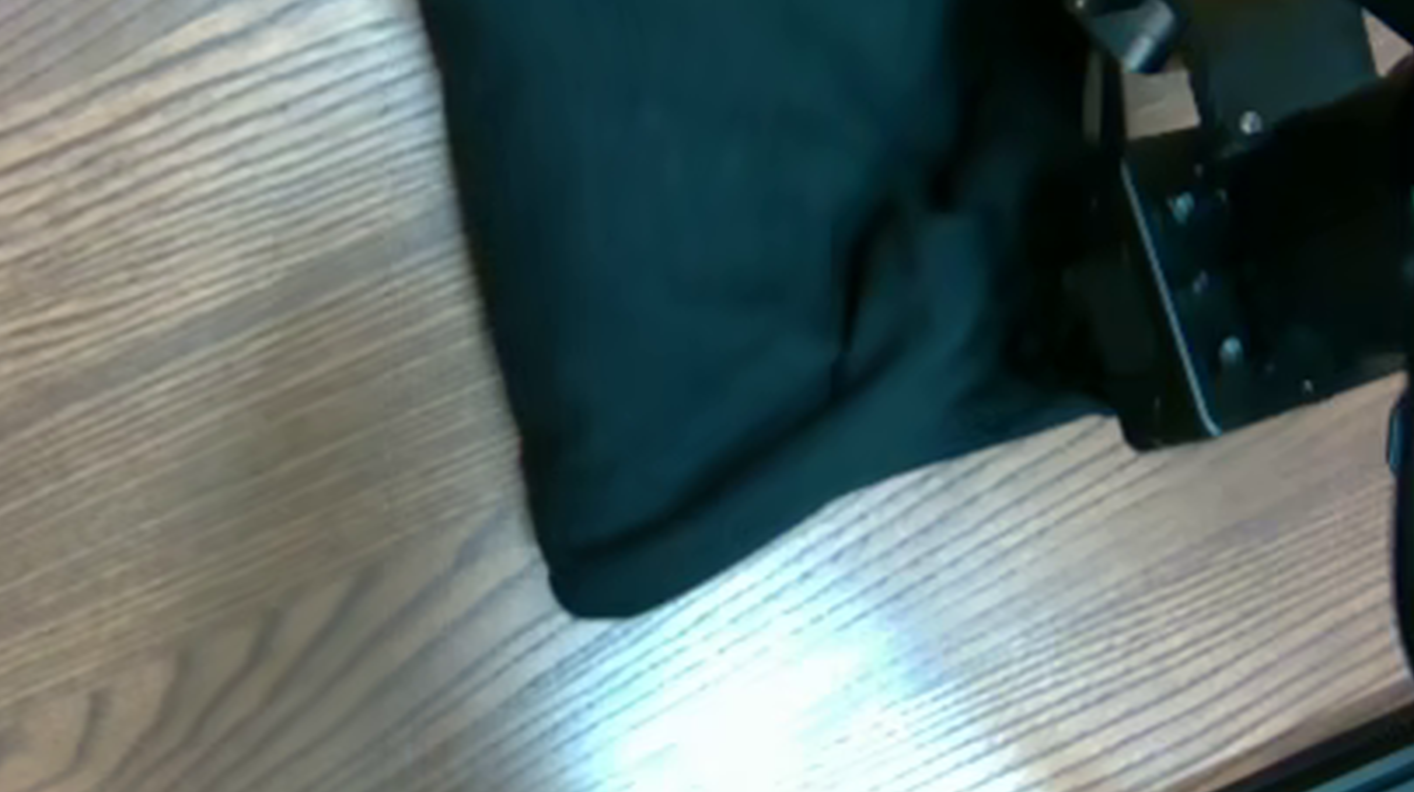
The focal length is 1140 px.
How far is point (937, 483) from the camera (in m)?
0.370
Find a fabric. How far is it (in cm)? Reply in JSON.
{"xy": [759, 71], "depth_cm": 32.2}
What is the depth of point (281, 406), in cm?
34.4
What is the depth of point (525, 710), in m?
0.376
